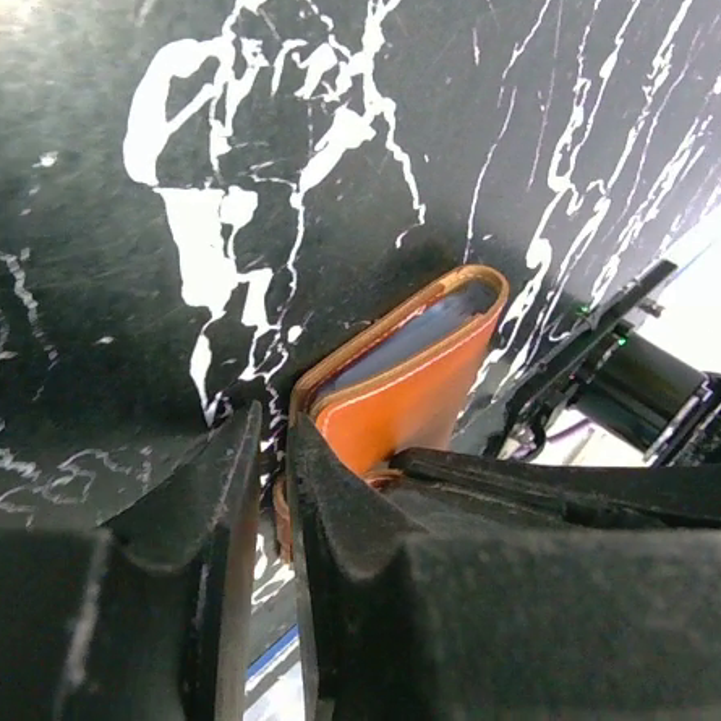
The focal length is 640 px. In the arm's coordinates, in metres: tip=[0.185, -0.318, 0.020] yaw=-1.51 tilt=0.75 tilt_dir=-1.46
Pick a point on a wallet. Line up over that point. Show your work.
Wallet: pixel (384, 396)
Spot straight below the gripper: (258, 406)
Error right in the picture ≈ 0.028 m
Error up in the picture ≈ -0.006 m
Picture right, in the arm's axes = (cos(yaw), sin(yaw)) = (cos(-1.51), sin(-1.51)) = (0.061, -0.998)
Picture up, in the arm's axes = (-sin(yaw), cos(yaw)) = (0.998, 0.061)
Move = error right × picture right + error up × picture up = 0.028 × (0.061, -0.998) + (-0.006) × (0.998, 0.061) = (-0.004, -0.028) m
Target = tip + move = (0.185, -0.318) + (-0.004, -0.028) = (0.181, -0.346) m
Length of the move = √((-0.004)² + (-0.028)²) = 0.028 m
Already lined up (within 0.02 m)? 0.028 ≥ 0.02, so no
